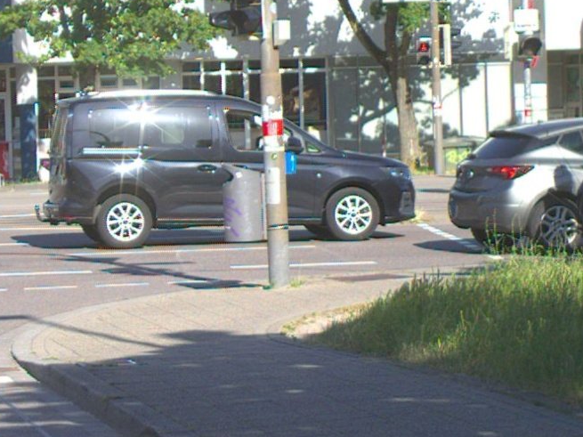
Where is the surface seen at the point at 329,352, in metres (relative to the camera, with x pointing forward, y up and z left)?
(20.23, -0.88, -0.25)

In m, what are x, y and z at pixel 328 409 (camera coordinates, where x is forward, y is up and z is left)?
(15.61, -0.97, -0.19)

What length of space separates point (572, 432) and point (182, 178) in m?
22.5

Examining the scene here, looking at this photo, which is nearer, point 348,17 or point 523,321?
point 523,321

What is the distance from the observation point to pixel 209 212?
3614 cm

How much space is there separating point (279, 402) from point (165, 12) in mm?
48948

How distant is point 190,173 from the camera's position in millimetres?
35966

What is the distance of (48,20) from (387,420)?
180 ft

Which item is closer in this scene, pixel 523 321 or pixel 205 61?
pixel 523 321

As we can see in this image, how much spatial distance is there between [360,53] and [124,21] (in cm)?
1333

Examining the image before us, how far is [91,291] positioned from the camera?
93.3 feet

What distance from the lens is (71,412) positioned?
17.4 m

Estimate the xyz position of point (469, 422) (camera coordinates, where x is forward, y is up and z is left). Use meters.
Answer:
(14.54, -0.96, -0.84)

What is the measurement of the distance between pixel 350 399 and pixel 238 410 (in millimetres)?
642

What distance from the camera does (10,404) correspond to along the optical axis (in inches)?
717

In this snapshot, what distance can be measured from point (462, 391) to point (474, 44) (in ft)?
207

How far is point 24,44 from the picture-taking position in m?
74.7

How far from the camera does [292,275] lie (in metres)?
29.9

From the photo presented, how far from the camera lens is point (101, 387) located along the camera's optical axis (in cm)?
1834

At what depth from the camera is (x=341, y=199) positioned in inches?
1440
